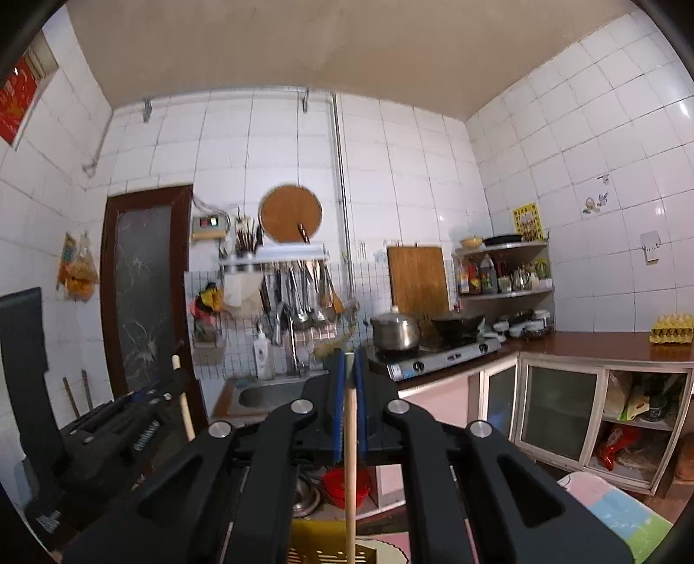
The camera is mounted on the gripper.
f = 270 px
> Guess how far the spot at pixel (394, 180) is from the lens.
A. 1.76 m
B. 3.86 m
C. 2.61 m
A. 1.76 m
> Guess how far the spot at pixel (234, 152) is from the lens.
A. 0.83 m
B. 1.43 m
B. 1.43 m
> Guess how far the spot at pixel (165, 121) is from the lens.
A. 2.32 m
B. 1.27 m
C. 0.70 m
B. 1.27 m
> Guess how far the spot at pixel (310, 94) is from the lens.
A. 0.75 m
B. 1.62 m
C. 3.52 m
B. 1.62 m
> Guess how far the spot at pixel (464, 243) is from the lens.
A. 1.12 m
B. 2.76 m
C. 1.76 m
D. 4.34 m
C. 1.76 m
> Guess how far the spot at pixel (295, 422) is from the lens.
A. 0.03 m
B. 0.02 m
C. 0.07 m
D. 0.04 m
C. 0.07 m
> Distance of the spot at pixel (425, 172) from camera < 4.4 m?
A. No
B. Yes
B. Yes
